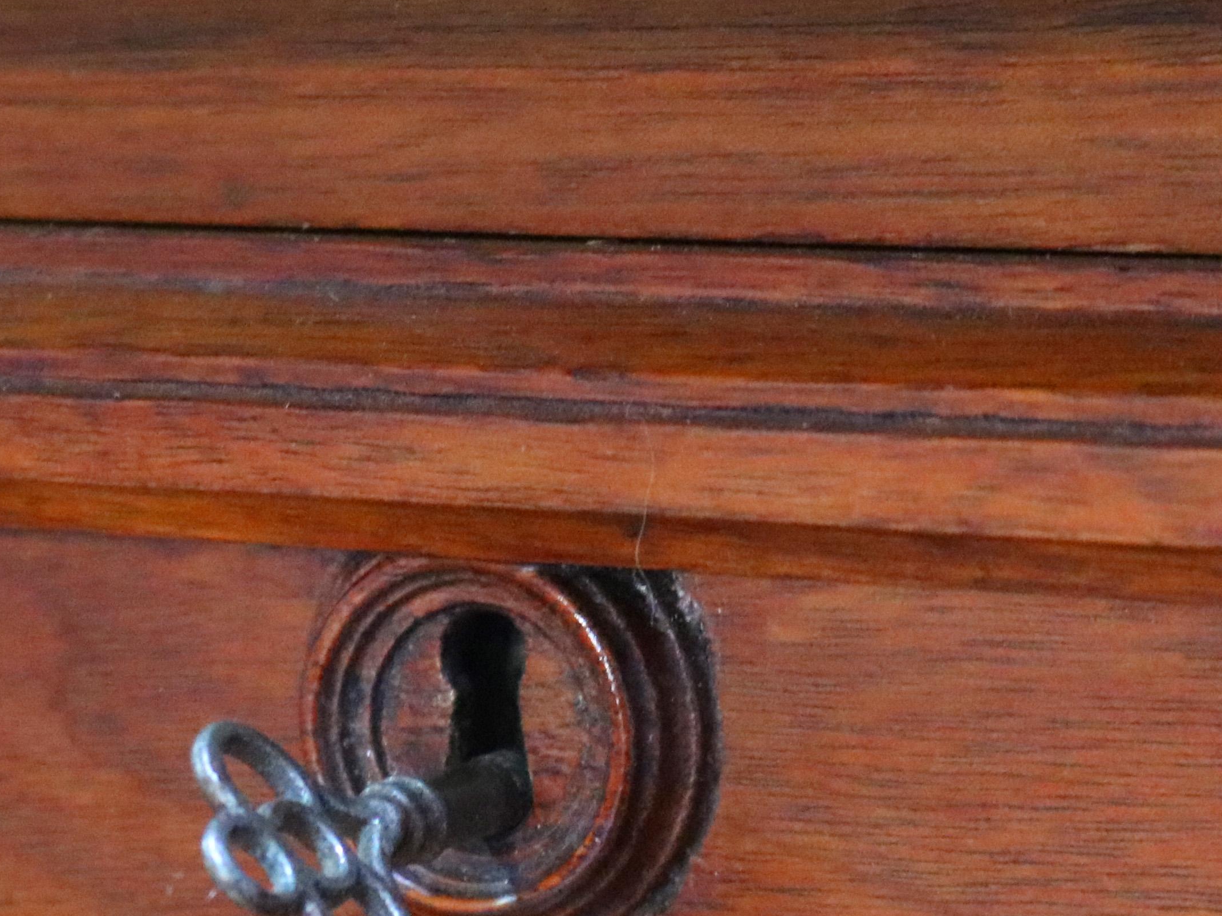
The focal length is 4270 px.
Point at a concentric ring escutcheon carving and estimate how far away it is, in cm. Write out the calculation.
Pixel: (569, 735)
Edges: (341, 589), (688, 858)
Size in the image = √((688 - 341)² + (858 - 589)²) = 439 px
True size ≈ 3.9 cm
Depth = focal length · true size / size in the image = 4270 · 3.9 / 439 = 37.9 cm
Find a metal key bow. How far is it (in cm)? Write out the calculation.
Pixel: (344, 840)
Edges: (204, 835), (519, 822)
Size in the image = √((519 - 204)² + (835 - 822)²) = 315 px
True size ≈ 2.6 cm
Depth = focal length · true size / size in the image = 4270 · 2.6 / 315 = 35.2 cm
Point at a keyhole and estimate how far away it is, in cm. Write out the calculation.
Pixel: (483, 683)
Edges: (483, 756), (485, 610)
Size in the image = √((485 - 483)² + (756 - 610)²) = 146 px
True size ≈ 1.3 cm
Depth = focal length · true size / size in the image = 4270 · 1.3 / 146 = 38.0 cm
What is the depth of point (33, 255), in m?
0.39
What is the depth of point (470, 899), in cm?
38.5
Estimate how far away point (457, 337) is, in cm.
36.9
